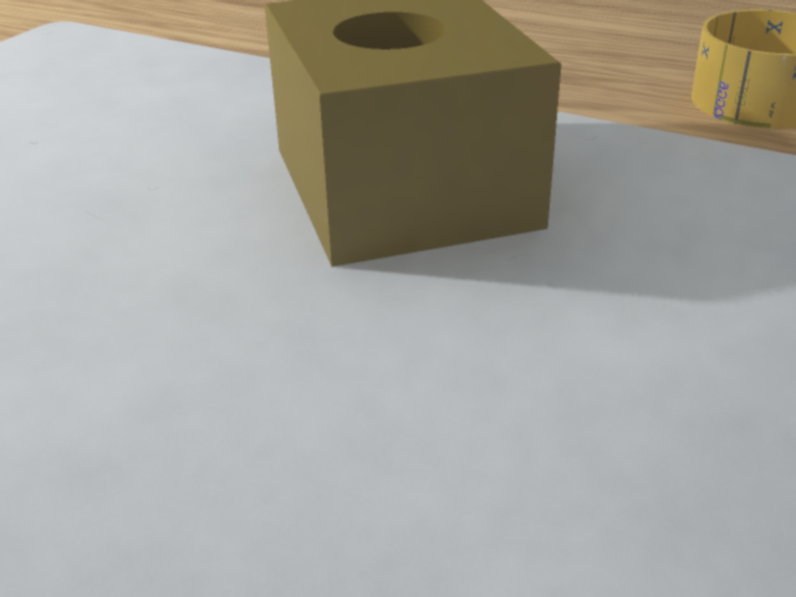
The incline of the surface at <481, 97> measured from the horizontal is 90°.
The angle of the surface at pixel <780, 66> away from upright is 0°.
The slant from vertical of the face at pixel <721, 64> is 0°.
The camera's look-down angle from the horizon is 35°.
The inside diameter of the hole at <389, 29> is 3.9 cm.
